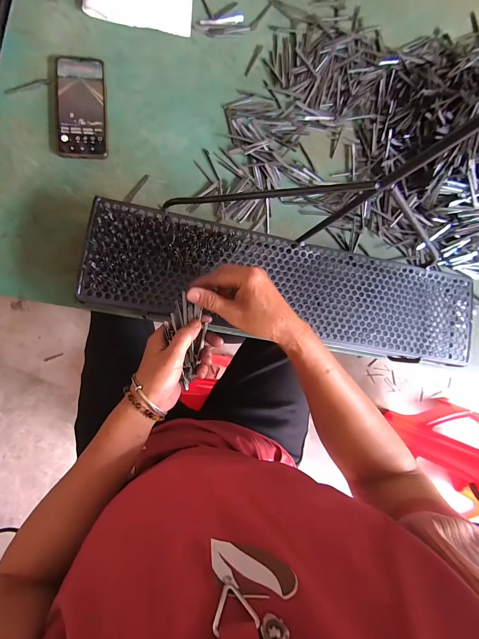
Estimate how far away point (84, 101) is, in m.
0.434
